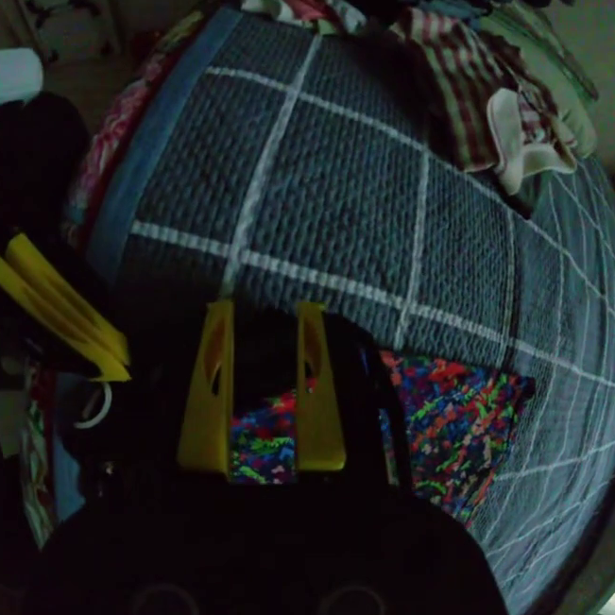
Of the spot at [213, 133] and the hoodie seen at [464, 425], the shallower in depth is the spot at [213, 133].
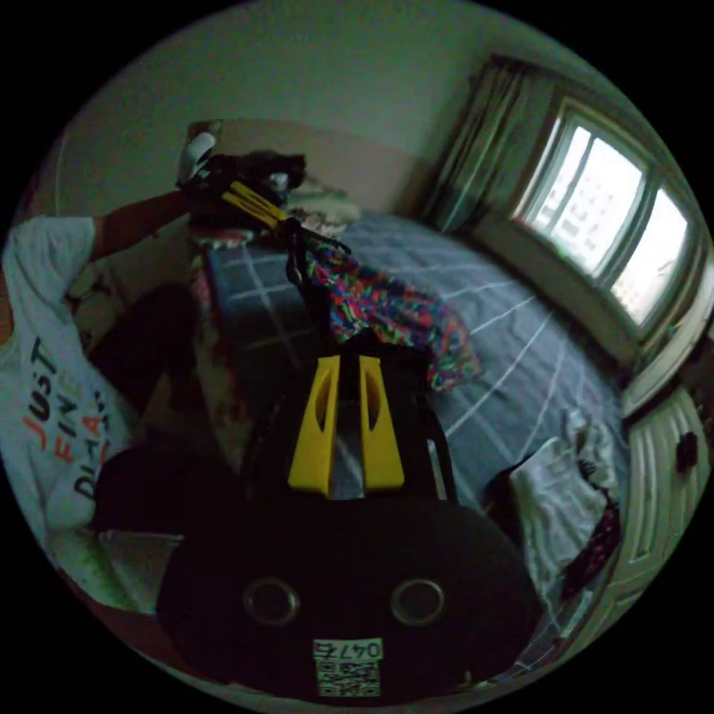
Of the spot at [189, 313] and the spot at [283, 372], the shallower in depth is the spot at [283, 372].
